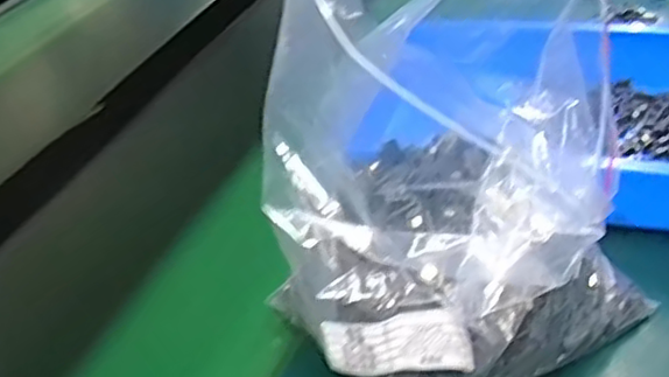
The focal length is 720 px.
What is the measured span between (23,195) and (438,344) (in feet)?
1.61

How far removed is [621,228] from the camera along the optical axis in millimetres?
484

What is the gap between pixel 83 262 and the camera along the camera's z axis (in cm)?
67.0

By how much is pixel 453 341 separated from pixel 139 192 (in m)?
0.43

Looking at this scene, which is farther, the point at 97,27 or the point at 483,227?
the point at 97,27

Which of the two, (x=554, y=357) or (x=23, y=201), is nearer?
(x=554, y=357)

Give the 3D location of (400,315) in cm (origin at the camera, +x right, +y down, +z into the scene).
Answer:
(3.2, 6.0, 34.3)

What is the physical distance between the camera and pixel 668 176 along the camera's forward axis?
1.428 ft

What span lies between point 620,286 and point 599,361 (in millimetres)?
47

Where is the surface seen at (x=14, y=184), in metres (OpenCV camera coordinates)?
(-0.279, -0.003, 0.706)

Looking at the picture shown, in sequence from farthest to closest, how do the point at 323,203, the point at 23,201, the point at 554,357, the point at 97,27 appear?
the point at 97,27, the point at 23,201, the point at 554,357, the point at 323,203

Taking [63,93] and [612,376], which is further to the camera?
[63,93]

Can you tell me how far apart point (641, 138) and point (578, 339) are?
0.23 m

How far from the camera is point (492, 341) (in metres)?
0.34

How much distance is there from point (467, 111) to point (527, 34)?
0.06 m

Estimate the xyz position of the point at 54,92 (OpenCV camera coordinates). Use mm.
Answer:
(-562, -196, 1615)

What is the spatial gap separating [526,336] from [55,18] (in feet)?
4.52

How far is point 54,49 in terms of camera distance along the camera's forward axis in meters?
1.56

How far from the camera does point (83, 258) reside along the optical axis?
0.67 m

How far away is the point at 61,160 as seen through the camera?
727 millimetres

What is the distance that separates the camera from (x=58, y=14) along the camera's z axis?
1.52 meters

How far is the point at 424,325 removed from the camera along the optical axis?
34.4 cm

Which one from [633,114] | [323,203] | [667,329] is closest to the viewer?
[323,203]
